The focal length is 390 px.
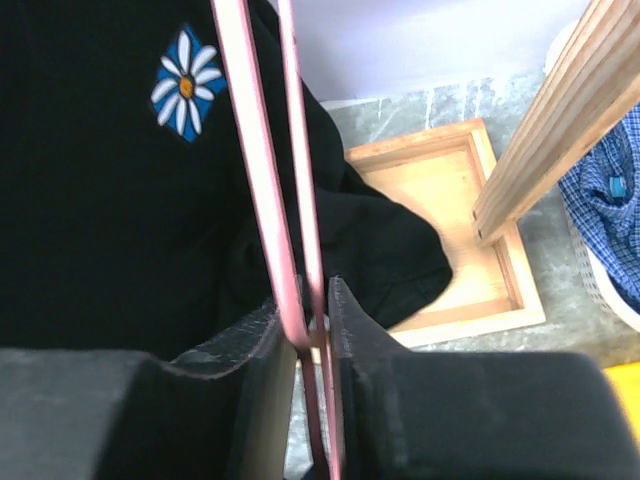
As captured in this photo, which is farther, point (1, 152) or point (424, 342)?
point (424, 342)

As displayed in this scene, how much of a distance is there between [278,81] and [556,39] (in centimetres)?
31.6

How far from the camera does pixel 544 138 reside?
9.72 inches

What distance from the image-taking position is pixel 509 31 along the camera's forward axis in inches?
18.19

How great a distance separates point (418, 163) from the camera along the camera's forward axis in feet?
1.62

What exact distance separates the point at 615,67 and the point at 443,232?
305 mm

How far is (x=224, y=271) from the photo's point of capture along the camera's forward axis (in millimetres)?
391

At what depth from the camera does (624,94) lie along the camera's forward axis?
0.570 ft

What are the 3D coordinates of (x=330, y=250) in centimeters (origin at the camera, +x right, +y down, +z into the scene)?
(0.2, 1.2, 36.9)

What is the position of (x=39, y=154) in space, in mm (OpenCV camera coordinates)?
(-153, -44, 206)

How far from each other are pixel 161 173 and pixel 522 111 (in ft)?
1.45

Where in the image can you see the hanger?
(257, 150)

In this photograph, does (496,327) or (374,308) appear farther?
(374,308)

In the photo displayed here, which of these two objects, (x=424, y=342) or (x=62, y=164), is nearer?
(x=62, y=164)

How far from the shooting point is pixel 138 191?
28.7 centimetres

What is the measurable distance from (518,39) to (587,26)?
13.48 inches

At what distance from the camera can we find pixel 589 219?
14.39 inches

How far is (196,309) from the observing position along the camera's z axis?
367mm
